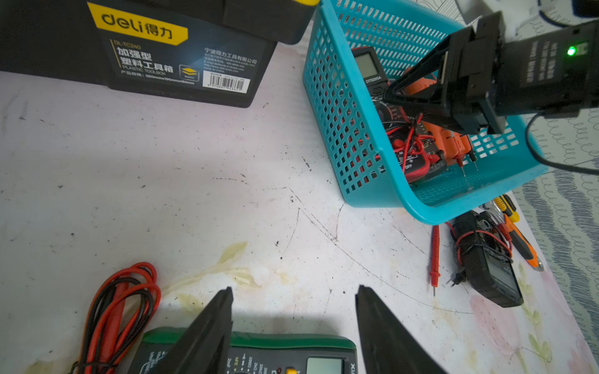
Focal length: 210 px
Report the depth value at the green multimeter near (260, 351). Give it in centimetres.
15.0
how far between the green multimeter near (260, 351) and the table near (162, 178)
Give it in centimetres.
15.3
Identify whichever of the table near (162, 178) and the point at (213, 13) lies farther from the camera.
table near (162, 178)
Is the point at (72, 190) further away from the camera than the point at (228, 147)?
No.
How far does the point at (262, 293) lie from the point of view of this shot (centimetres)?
18.8
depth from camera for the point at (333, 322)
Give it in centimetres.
20.7
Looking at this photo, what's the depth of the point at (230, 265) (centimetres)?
18.5
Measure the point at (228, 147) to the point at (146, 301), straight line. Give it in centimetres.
13.9
